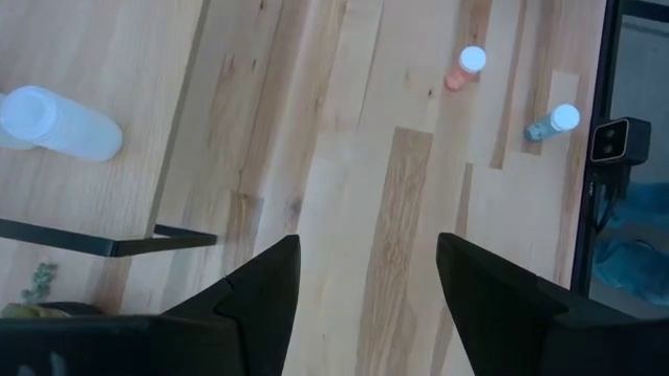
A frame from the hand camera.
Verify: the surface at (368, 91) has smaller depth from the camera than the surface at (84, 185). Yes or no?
no
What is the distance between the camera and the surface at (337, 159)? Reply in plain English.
I'd estimate 40.0 cm.
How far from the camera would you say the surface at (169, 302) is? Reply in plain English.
Roughly 38.0 cm from the viewpoint.
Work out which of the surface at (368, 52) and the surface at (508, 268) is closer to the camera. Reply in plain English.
The surface at (508, 268) is nearer the lens.
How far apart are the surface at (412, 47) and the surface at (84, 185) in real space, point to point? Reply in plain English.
Somewhere around 36.9 cm.
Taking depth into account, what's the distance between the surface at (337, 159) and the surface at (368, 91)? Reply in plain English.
9.2 cm or so.
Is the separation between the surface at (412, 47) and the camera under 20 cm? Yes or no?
no
